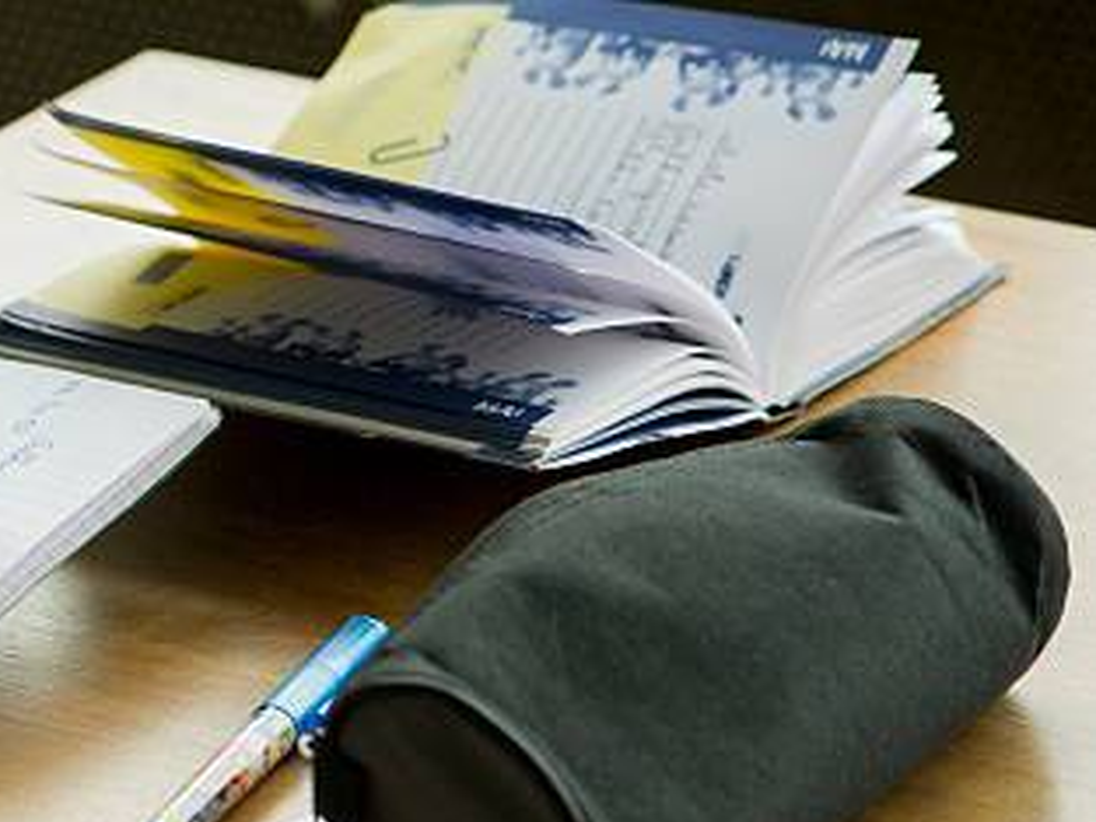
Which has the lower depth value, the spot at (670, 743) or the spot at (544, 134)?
spot at (670, 743)

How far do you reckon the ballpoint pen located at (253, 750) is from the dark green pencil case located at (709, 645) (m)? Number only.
0.111

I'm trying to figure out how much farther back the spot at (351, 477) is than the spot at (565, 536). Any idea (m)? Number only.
0.227

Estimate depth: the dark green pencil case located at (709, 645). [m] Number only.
0.963

